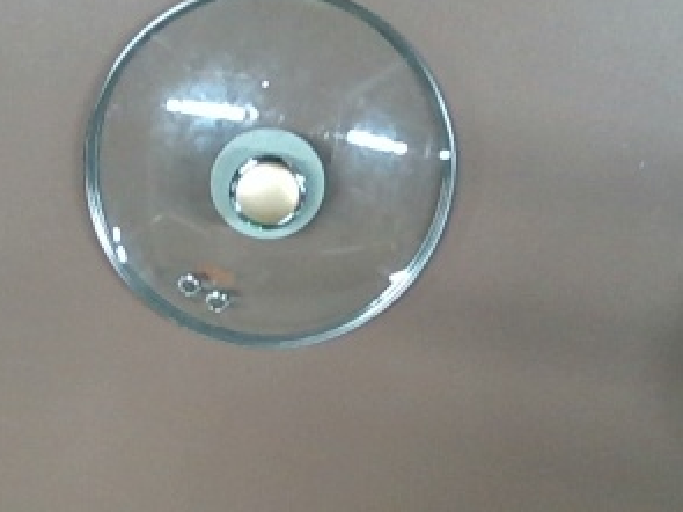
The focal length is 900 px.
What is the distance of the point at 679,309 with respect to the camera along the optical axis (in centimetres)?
63.5

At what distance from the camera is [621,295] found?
629 mm

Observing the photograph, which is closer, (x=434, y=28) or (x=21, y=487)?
(x=434, y=28)

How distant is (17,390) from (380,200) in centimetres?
28.3

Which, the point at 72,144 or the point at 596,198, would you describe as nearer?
the point at 72,144

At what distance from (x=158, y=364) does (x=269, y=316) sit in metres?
0.09

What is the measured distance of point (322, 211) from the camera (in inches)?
23.37

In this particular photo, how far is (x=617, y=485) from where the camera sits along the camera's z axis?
2.183 ft

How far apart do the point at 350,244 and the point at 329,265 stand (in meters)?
0.02

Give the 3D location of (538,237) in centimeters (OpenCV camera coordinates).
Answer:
(12.9, -1.3, 61.2)

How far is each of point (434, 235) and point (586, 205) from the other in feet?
0.34

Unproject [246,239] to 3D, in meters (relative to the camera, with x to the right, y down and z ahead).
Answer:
(-0.064, -0.011, 0.593)

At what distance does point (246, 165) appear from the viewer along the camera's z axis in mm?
535

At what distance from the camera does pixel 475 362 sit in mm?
632

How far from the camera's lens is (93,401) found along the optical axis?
616 mm

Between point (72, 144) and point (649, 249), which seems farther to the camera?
point (649, 249)

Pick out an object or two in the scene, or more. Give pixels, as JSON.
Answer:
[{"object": "glass lid", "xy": [269, 165]}]

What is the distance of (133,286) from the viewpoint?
1.941 feet
